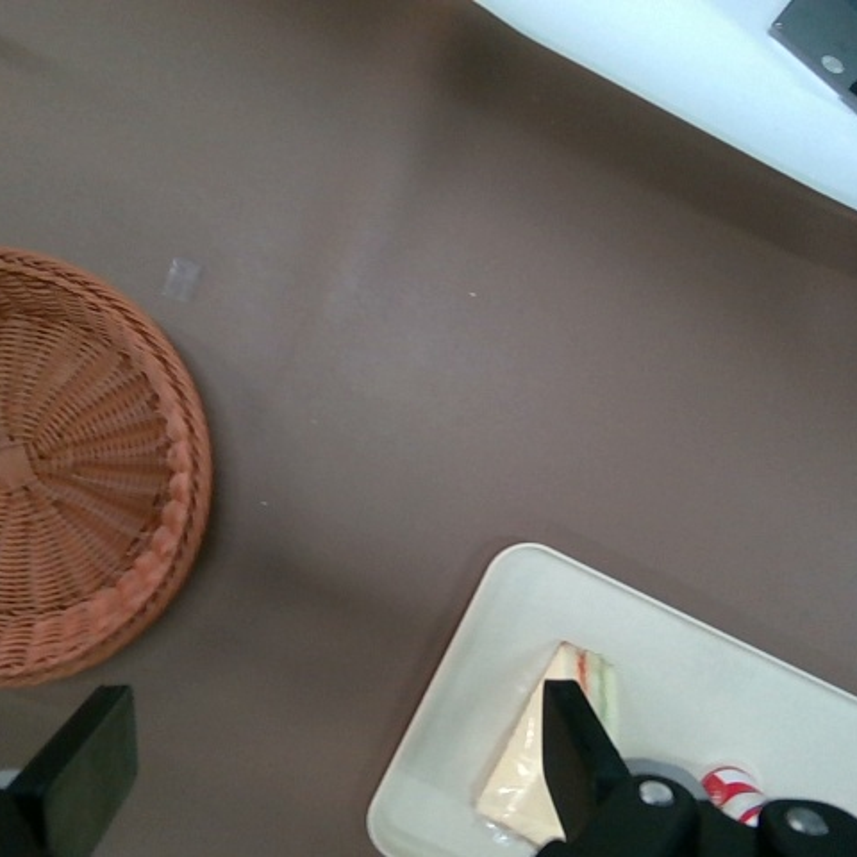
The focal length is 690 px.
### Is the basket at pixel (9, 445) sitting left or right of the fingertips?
Hmm, left.

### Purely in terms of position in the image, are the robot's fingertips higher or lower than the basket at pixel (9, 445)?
In the image, the robot's fingertips appear lower than the basket at pixel (9, 445).

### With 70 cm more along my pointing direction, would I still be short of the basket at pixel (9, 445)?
no

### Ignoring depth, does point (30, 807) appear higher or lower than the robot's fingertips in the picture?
In the picture, point (30, 807) appears lower than the robot's fingertips.

